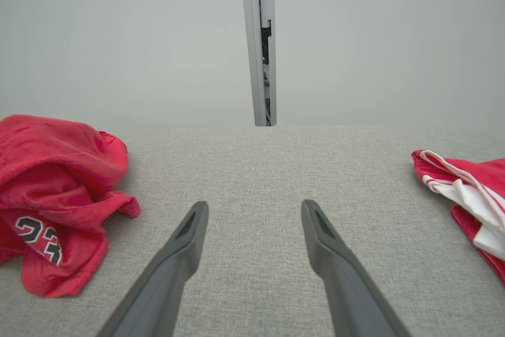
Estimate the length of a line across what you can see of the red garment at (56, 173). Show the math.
Actual span ~ 12.4 cm
Endpoints: (20, 254), (79, 123)
Apparent span = sqrt((79 - 20)**2 + (254 - 123)**2) = 144 px
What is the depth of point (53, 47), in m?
0.616
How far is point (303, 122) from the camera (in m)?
0.674
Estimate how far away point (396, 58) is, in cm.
53.7
